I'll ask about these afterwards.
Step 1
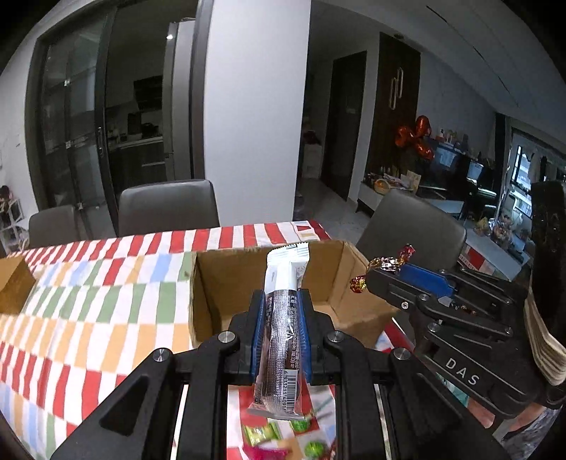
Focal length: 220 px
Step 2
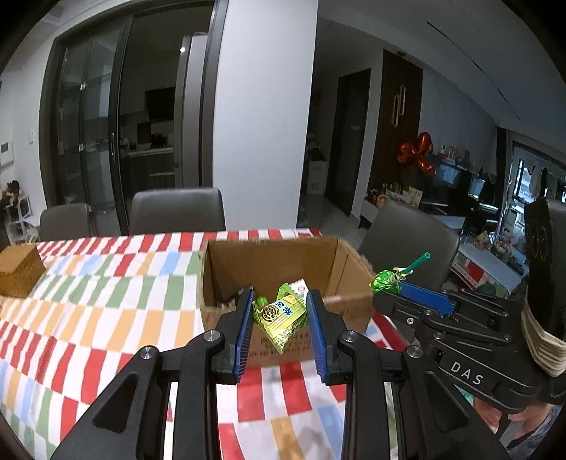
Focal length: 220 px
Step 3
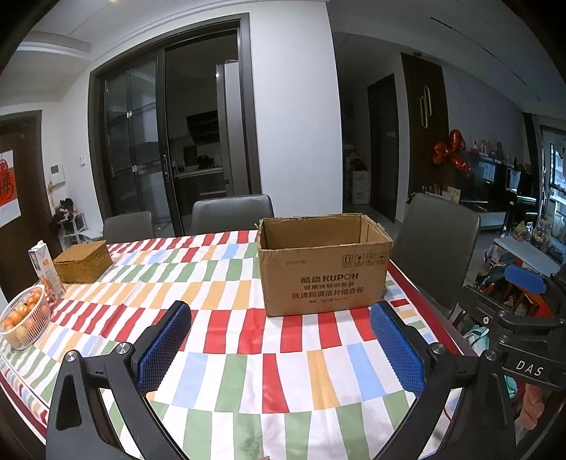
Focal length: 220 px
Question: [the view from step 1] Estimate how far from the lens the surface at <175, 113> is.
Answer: Roughly 114.8 cm from the viewpoint.

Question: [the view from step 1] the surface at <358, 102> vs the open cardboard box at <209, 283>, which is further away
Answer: That's the surface at <358, 102>.

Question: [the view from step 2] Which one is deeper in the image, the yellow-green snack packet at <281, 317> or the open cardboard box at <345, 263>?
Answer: The open cardboard box.

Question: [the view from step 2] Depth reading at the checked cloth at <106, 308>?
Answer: The camera is 34.1 cm from the checked cloth at <106, 308>.

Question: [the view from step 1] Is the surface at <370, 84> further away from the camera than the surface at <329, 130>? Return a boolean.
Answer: False

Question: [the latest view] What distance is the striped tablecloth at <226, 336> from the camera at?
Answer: Around 36.6 cm.

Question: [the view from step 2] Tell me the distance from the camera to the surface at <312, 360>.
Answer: Close to 31.8 cm.

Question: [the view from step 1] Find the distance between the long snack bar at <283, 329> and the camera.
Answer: I'd say 10.8 cm.

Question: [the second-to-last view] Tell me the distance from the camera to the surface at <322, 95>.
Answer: 325.9 cm, roughly.

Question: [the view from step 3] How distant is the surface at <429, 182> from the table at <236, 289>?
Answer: I'd say 276.0 cm.

